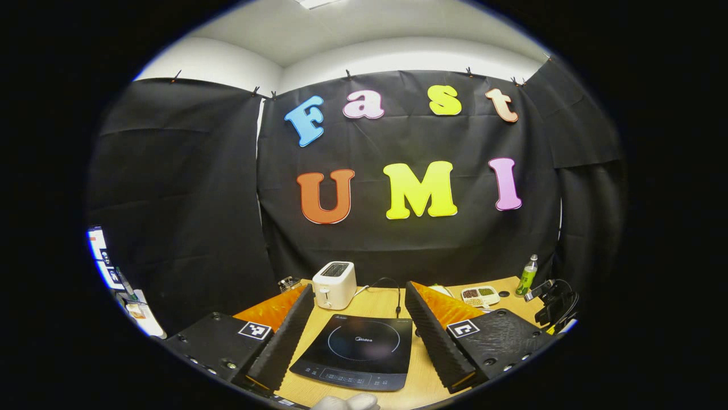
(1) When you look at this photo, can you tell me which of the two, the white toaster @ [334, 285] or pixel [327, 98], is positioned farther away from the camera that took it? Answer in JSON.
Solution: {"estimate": "pixel [327, 98]"}
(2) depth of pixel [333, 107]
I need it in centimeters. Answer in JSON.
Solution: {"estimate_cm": 87.0}
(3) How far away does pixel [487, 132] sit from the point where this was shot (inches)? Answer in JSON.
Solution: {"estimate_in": 27.3}
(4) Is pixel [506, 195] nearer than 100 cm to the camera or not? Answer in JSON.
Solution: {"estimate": true}
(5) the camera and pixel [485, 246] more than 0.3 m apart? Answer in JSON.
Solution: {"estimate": true}
